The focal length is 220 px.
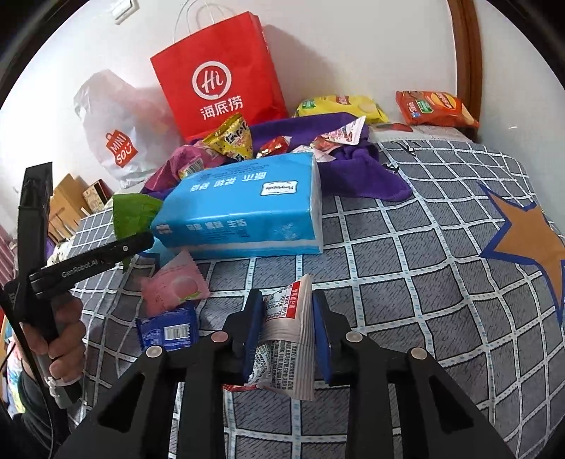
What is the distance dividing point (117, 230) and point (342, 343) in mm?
229

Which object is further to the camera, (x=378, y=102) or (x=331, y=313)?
(x=378, y=102)

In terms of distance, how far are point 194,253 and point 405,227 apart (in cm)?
20.2

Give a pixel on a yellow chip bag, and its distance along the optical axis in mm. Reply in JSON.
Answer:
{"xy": [339, 106], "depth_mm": 359}

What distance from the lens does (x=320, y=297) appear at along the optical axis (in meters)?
0.106

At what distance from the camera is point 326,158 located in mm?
264

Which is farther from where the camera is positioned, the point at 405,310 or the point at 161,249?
the point at 161,249

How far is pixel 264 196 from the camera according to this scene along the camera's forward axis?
15.8cm

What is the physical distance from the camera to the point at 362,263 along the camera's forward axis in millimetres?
166

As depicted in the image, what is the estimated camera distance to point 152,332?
0.137m

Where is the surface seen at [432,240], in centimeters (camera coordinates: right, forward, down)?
(12.6, 15.8, 0.0)

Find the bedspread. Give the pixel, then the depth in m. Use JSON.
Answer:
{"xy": [424, 282], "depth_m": 0.139}

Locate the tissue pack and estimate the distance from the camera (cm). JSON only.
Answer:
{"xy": [240, 212], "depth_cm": 15.6}

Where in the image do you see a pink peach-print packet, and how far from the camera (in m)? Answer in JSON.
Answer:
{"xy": [175, 286], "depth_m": 0.169}

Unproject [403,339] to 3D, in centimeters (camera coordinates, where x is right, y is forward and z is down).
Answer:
(7.5, 11.6, 6.4)

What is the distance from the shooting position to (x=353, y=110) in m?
0.349

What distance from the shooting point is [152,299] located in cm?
16.4

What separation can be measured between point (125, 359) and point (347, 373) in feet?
0.645

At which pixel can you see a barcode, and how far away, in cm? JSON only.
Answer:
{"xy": [168, 332], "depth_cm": 14.0}

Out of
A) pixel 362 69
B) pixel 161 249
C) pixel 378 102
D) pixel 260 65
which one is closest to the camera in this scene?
pixel 161 249

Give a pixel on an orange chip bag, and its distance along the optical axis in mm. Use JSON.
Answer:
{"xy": [434, 108], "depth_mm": 317}

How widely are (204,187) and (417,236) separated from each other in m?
0.196

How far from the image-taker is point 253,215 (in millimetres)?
153
